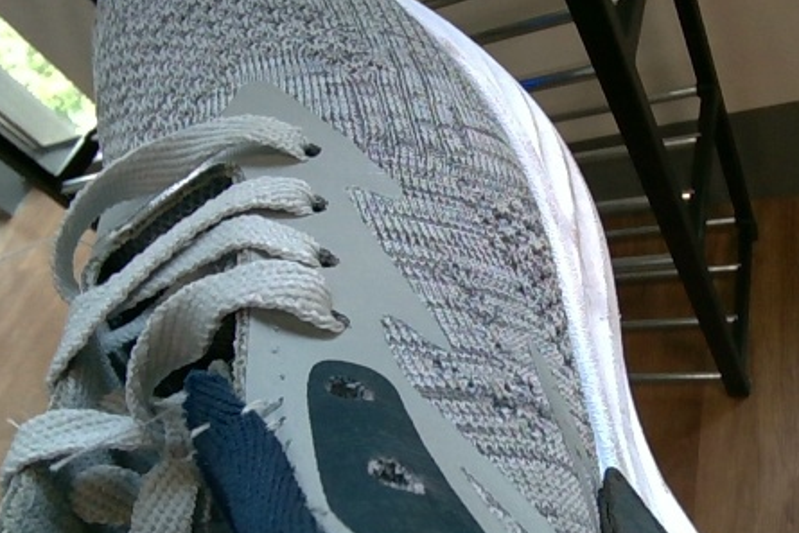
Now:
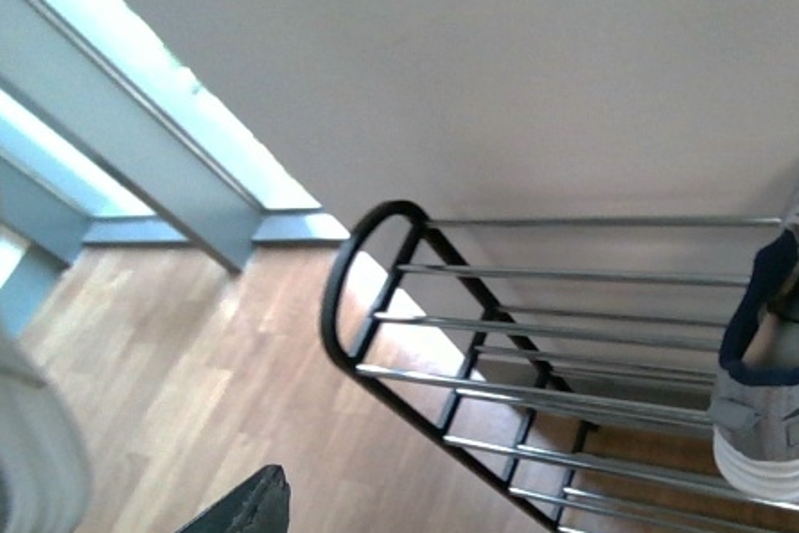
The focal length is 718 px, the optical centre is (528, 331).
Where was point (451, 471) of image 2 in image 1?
hidden
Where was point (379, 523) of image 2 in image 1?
out of view
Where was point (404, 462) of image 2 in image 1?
hidden
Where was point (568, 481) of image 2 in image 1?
hidden
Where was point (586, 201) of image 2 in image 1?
hidden
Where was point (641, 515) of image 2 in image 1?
hidden
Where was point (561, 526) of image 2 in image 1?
out of view
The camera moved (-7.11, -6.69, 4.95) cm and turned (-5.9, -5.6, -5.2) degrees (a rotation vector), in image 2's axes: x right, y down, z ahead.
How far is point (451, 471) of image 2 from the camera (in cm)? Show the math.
Same point in image 1: hidden, so can't triangulate
Depth by eye ≈ 116.4 cm
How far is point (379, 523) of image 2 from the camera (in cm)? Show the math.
Same point in image 1: out of view, so can't triangulate
Depth by eye ≈ 116.1 cm
